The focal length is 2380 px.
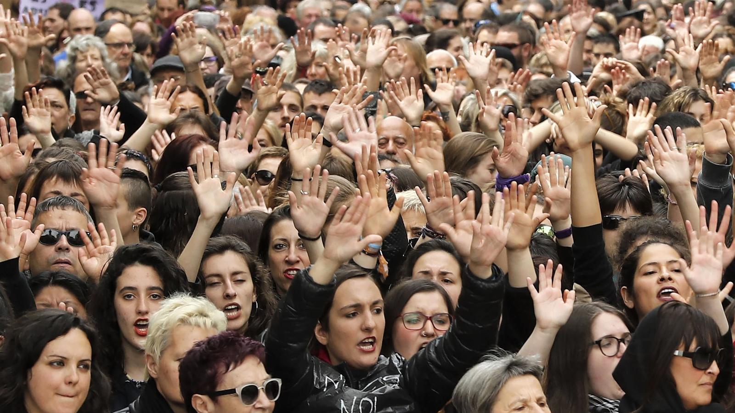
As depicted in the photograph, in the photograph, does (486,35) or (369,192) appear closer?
(369,192)

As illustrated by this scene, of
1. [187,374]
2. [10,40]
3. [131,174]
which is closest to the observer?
[187,374]

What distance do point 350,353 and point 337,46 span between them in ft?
36.1

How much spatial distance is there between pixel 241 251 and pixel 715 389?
2.87 metres

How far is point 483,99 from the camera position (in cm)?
1678

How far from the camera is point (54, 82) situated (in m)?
17.2

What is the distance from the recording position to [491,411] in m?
8.44

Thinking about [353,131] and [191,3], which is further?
[191,3]

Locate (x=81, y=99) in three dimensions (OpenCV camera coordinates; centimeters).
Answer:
(-214, -80, 1787)

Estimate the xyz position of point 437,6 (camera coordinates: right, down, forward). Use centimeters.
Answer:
(81, -232, 2759)

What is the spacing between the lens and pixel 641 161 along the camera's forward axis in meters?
13.0

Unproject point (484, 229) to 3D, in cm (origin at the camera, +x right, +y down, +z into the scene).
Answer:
(45, 9, 919)

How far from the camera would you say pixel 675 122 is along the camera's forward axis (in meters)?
15.3

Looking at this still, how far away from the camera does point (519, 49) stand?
21937 mm

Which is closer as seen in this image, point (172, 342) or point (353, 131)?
point (172, 342)

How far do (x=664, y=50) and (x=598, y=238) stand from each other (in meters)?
11.9

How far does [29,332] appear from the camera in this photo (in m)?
8.71

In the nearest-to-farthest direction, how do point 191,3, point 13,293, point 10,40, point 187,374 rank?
1. point 187,374
2. point 13,293
3. point 10,40
4. point 191,3

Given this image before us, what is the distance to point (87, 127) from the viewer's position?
1786 cm

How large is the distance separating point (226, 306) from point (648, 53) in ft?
39.7

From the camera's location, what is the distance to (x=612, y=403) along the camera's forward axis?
9.37 m

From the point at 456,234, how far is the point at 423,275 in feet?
3.87

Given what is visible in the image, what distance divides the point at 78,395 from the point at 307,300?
0.92 meters
